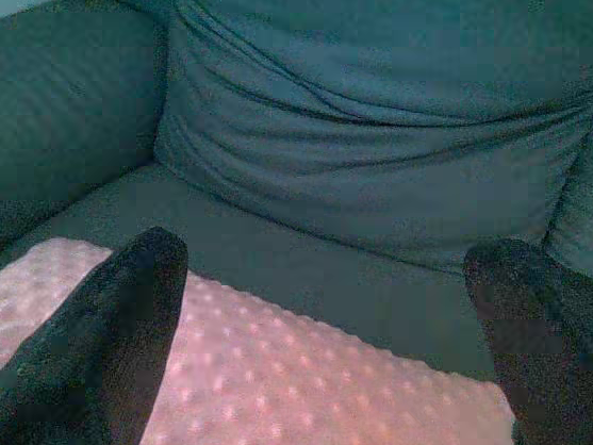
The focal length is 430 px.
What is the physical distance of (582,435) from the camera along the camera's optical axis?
0.212ft

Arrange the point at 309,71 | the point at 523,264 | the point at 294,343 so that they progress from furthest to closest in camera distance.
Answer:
the point at 309,71
the point at 294,343
the point at 523,264

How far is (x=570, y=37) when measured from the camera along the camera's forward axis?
0.396 m

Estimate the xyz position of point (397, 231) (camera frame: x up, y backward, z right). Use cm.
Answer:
(-1.1, -48.1, 11.4)

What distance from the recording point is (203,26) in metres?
0.500

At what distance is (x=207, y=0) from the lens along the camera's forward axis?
1.609 feet

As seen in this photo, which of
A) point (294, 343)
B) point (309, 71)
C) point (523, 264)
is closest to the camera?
point (523, 264)

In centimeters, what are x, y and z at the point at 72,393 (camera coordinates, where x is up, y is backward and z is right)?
(-2.3, -5.5, -2.9)

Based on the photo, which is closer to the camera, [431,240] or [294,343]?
[294,343]

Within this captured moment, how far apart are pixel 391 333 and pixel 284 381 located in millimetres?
196

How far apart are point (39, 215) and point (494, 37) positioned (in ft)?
1.677

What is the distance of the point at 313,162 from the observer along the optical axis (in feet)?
1.576

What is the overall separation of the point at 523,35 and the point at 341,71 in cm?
17.2

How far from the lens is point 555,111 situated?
1.441ft

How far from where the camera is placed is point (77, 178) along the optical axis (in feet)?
1.685

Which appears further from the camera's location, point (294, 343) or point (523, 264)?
point (294, 343)

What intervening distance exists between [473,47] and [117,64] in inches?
16.72

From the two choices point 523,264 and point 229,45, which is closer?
point 523,264

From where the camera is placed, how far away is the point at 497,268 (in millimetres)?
88

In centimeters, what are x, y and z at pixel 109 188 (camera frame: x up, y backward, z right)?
(4.3, -54.2, -24.1)

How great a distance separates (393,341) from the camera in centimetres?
41.1

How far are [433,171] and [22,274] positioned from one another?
0.394 meters

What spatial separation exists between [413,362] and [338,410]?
0.306 ft
